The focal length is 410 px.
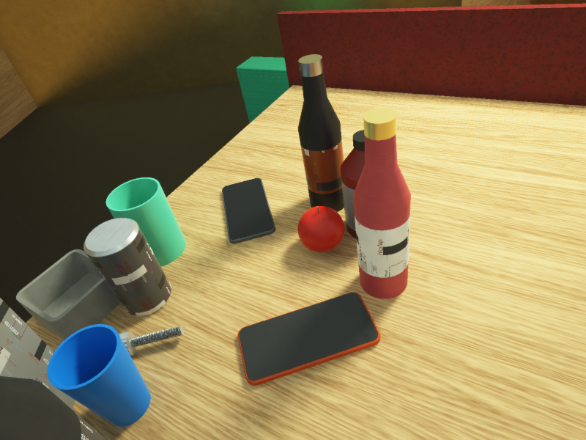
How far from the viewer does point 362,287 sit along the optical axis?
1.688 feet

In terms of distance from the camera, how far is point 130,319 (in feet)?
1.77

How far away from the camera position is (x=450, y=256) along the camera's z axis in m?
0.53

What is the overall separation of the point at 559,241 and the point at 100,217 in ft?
7.54

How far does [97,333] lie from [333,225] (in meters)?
0.30

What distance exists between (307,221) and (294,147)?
0.30 metres

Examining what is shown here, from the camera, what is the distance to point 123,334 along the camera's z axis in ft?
1.59

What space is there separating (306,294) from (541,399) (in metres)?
0.27

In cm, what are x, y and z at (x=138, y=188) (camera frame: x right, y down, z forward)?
(-22.8, -4.7, 59.9)

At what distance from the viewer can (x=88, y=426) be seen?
0.29m

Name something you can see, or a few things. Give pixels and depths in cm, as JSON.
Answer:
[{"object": "mug", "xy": [149, 216], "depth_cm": 55.3}, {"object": "cup", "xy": [109, 387], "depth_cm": 37.7}, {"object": "bottle", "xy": [381, 210], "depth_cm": 40.9}]

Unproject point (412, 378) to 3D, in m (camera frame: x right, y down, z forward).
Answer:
(0.123, 0.164, 0.419)

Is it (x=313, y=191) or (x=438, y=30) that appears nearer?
(x=313, y=191)

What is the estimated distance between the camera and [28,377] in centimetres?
39.7

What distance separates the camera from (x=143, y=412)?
0.43 metres

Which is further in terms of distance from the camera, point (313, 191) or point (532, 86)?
point (532, 86)

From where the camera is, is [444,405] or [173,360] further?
[173,360]

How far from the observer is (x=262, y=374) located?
440mm
